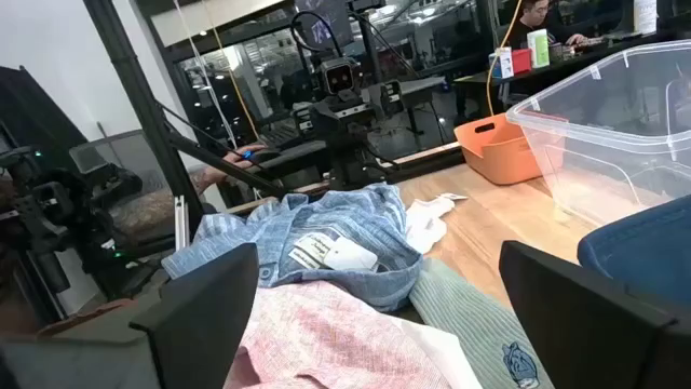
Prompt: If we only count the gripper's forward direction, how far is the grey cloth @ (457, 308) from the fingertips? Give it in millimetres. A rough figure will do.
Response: Around 194 millimeters to go.

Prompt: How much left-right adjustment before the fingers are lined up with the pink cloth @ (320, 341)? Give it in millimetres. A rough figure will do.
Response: Probably 34 millimeters to the left.

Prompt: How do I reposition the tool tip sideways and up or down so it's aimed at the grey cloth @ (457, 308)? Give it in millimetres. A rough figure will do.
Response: You'd go 94 millimeters to the right and 176 millimeters down.

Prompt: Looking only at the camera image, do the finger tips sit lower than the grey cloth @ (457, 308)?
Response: Nope.

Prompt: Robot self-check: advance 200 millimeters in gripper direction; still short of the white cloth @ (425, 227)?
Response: yep

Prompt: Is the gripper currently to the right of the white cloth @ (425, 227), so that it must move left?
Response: nope

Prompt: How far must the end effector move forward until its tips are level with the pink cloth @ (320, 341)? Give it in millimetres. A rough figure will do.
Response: Estimated 100 millimeters.

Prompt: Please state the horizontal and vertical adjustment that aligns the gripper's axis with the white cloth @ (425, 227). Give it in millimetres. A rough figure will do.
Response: The alignment correction needed for the white cloth @ (425, 227) in the gripper's own frame is 96 millimeters to the right and 172 millimeters down.

